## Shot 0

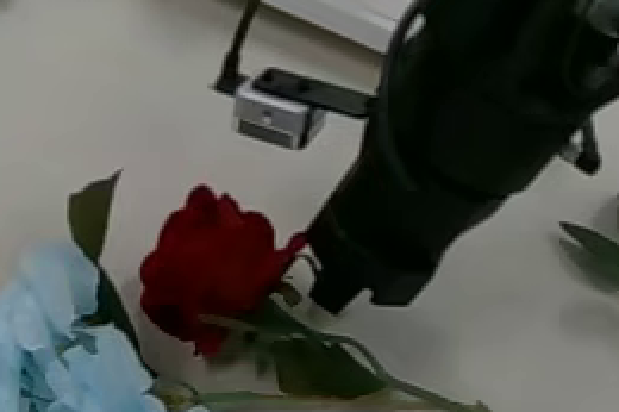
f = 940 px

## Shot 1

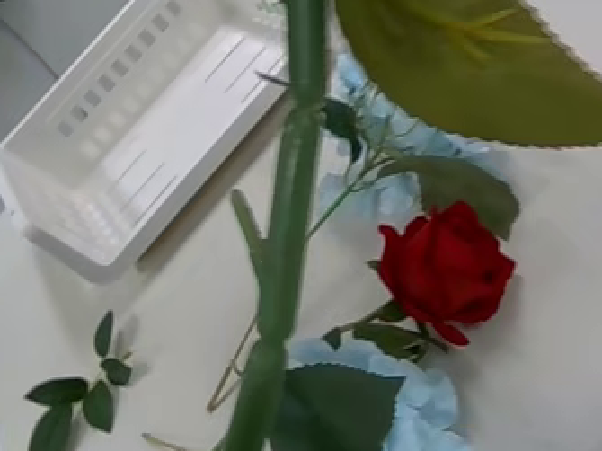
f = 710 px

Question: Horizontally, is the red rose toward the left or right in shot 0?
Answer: left

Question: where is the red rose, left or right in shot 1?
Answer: right

